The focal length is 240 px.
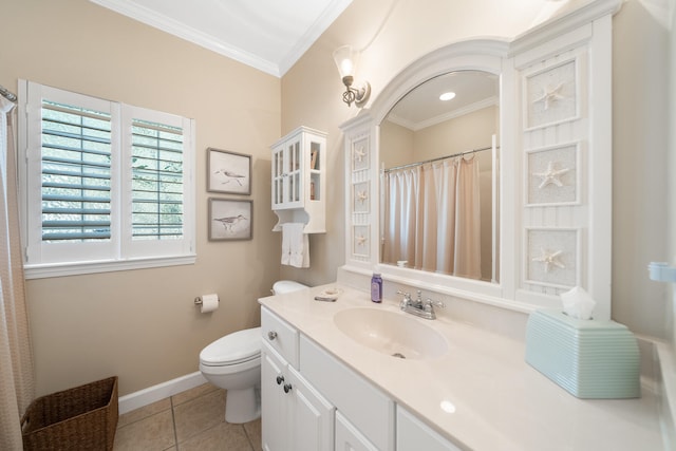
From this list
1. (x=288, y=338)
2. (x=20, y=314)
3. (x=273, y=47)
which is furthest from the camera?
(x=273, y=47)

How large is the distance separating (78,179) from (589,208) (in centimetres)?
247

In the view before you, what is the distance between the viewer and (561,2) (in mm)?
763

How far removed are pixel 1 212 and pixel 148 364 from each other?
1.22 metres

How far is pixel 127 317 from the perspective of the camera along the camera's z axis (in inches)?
63.6

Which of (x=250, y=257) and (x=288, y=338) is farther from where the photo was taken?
(x=250, y=257)

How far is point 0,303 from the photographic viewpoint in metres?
1.03

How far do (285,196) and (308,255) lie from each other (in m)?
0.48

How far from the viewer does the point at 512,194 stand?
0.84m

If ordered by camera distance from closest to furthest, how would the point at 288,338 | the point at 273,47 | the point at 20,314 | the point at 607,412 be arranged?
the point at 607,412
the point at 288,338
the point at 20,314
the point at 273,47

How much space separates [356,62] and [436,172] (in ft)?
3.03

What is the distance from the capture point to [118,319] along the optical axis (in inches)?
62.6

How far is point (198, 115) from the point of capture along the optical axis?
186 centimetres

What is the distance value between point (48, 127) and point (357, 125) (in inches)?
71.5

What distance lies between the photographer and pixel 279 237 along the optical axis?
2.27m

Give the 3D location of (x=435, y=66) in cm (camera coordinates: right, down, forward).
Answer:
(44, -71, 106)

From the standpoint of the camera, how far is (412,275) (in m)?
1.18

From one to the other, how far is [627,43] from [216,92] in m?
2.29

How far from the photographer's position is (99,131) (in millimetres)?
1521

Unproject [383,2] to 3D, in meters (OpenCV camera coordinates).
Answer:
(0.25, -1.23, 1.32)

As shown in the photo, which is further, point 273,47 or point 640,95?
point 273,47

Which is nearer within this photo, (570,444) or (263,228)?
(570,444)

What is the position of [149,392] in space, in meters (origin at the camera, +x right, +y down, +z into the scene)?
(-1.33, 1.17, 1.67)
